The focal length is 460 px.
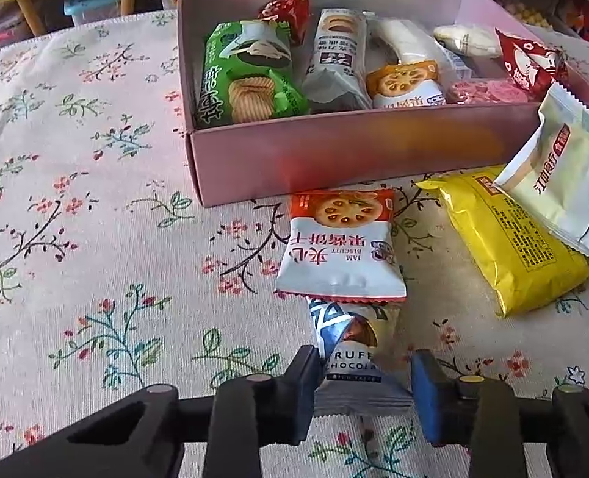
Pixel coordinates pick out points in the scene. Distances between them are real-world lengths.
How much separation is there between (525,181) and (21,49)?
1.386 feet

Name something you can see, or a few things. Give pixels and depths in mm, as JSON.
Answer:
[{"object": "jam biscuit packet", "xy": [340, 248], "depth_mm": 184}, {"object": "green biscuit pack", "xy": [246, 72], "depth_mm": 214}, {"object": "floral tabletop", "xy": [32, 219], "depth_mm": 213}, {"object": "truffle chocolate packet", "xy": [355, 357], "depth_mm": 144}]

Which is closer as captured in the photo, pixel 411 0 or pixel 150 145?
pixel 150 145

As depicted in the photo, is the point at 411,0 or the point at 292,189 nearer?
the point at 292,189

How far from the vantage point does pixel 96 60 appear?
0.31 metres

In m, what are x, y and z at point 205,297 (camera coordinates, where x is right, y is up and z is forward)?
(-0.037, -0.024, 0.184)

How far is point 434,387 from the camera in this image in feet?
0.34

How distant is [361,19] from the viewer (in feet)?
1.00

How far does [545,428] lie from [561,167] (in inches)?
6.25

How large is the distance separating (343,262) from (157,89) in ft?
0.61

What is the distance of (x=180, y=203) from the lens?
0.715ft

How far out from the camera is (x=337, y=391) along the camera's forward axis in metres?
0.14

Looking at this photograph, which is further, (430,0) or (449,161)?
(430,0)

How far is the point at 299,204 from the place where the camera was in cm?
21.0

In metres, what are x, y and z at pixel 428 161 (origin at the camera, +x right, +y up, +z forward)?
(0.069, 0.041, 0.228)

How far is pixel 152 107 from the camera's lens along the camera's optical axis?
271 mm

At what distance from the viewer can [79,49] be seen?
0.33 m

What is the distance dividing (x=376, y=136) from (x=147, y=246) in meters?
0.12
